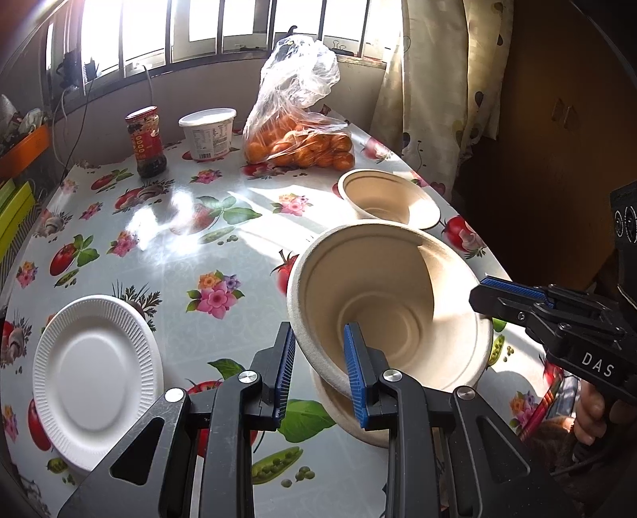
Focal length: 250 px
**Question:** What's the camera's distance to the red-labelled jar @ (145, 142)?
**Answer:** Approx. 324 mm.

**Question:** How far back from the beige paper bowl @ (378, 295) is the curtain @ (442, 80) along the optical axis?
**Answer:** Approx. 212 mm.

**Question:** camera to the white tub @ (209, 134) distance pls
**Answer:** Approx. 377 mm.

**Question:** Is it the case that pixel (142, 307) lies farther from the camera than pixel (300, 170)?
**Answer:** Nope.

